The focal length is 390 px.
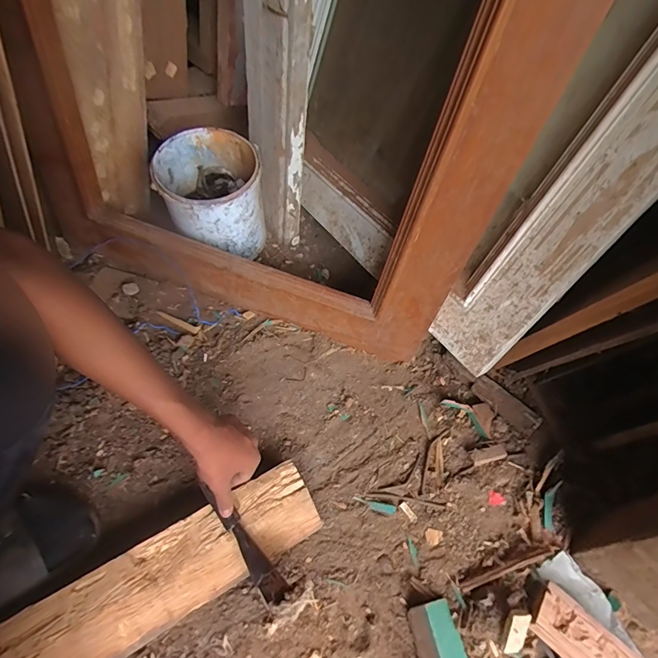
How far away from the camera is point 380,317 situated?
652mm

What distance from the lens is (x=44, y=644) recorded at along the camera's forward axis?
0.41 metres

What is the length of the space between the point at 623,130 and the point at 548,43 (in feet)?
0.44

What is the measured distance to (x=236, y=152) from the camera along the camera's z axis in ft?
2.44

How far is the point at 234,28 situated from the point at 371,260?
1.863ft

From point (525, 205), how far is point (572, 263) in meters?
0.10

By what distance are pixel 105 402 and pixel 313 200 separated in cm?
53.3

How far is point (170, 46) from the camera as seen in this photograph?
793 mm

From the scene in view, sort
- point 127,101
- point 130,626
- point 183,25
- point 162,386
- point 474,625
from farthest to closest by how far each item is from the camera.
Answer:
point 183,25, point 127,101, point 474,625, point 130,626, point 162,386

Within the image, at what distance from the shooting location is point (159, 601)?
0.45 m

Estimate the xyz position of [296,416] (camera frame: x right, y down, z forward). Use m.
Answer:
(-0.052, 0.142, 0.639)

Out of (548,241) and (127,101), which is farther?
(127,101)

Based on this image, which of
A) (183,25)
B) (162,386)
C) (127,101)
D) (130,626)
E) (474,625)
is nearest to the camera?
(162,386)

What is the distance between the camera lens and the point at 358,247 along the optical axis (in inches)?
29.62

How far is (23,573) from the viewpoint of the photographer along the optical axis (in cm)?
45.0

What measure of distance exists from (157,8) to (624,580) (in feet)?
3.70

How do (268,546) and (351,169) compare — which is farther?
(351,169)

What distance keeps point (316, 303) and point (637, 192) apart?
445 millimetres

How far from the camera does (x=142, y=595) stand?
1.466 ft

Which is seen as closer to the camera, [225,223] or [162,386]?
[162,386]

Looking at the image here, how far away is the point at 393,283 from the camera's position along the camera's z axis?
0.60 metres

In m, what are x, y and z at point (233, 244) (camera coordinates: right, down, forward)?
(-0.180, -0.159, 0.742)

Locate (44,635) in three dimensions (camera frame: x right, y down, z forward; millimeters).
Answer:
(-300, 323, 414)
